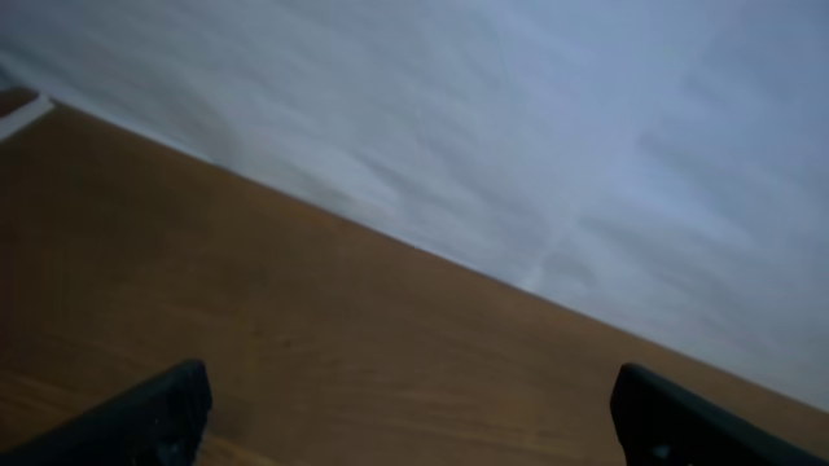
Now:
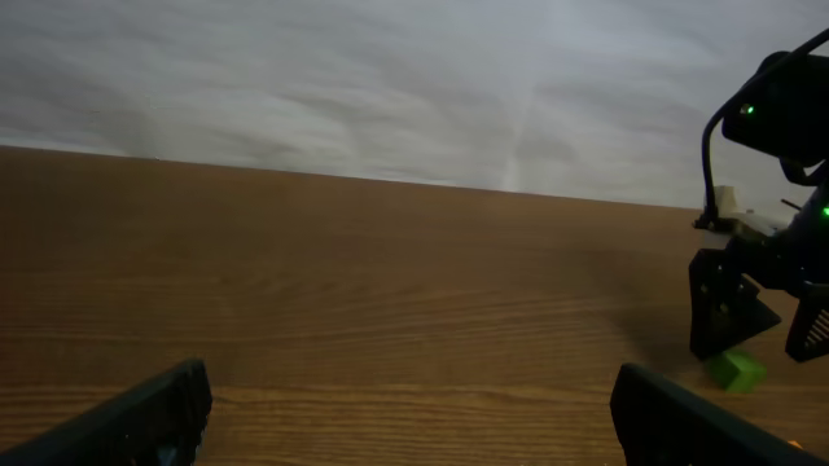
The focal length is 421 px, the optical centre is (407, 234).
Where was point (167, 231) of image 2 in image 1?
[223, 261]
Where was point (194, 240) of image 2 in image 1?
[242, 278]
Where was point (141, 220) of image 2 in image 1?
[205, 244]
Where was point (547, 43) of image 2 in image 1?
[602, 184]
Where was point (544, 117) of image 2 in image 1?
[579, 241]
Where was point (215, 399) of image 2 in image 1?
[222, 452]
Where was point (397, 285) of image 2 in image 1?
[392, 375]
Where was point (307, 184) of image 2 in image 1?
[350, 235]
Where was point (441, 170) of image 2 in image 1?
[470, 254]
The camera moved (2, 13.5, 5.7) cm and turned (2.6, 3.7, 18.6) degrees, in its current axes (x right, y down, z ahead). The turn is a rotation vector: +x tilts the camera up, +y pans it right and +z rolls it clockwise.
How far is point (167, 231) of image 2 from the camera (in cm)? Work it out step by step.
In image 1: (223, 261)
Lens distortion: small
With the camera's turn undone = (223, 261) rotated by (-2.6, -3.7, -18.6) degrees = (211, 345)
Shift in y = 345 - 231 = 114 px
Pixels from centre = 345 - 234 = 111 px
Depth = (focal length * move down - pixels from centre * move ahead) / shift = (421 * 13.5 - 111 * 5.7) / 114 = (5683.5 - 632.7) / 114 = 5050.8 / 114 = 44.3 cm
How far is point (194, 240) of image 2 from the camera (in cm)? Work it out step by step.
In image 1: (242, 278)
Lens distortion: small
With the camera's turn undone = (242, 278) rotated by (-2.6, -3.7, -18.6) degrees = (236, 355)
Shift in y = 355 - 240 = 115 px
Pixels from centre = 355 - 234 = 121 px
Depth = (focal length * move down - pixels from centre * move ahead) / shift = (421 * 13.5 - 121 * 5.7) / 115 = (5683.5 - 689.7) / 115 = 4993.8 / 115 = 43.4 cm
